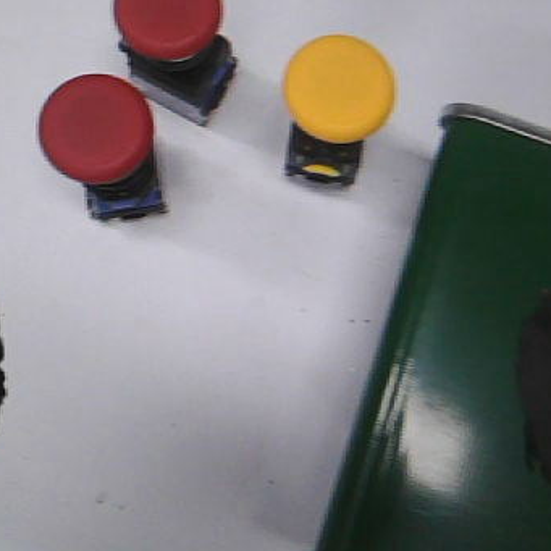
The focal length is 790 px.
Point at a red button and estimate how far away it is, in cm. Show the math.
Position in the image: (168, 5)
Endpoints: (115, 8), (220, 8)
Size in pixels = 220 - 115 = 105 px
True size ≈ 3.6 cm
Distance = focal length * true size / size in pixels = 790 * 3.6 / 105 = 27.1 cm
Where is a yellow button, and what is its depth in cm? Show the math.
Position in the image: (340, 83)
Endpoints: (285, 89), (395, 89)
Size in pixels = 395 - 285 = 110 px
True size ≈ 3.7 cm
Distance = focal length * true size / size in pixels = 790 * 3.7 / 110 = 26.6 cm
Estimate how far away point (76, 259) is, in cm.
32.5
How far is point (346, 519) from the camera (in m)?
0.236
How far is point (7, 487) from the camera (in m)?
0.301
